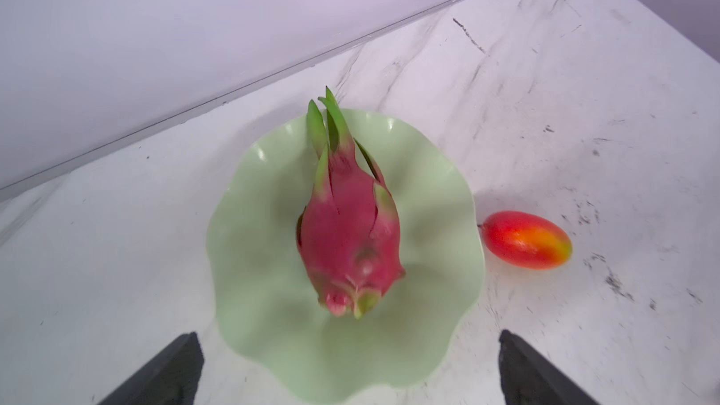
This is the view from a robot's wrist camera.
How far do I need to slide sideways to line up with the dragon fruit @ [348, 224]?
About 0.1 centimeters to the left.
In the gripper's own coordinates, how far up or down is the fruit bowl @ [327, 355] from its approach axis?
Go 12.8 centimeters down.
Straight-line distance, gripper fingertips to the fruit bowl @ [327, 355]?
About 15.7 centimeters.
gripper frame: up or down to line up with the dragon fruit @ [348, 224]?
The gripper should go down.
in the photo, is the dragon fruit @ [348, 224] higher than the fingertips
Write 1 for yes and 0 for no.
1.
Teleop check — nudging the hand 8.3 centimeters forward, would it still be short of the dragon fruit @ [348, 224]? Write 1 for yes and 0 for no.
1
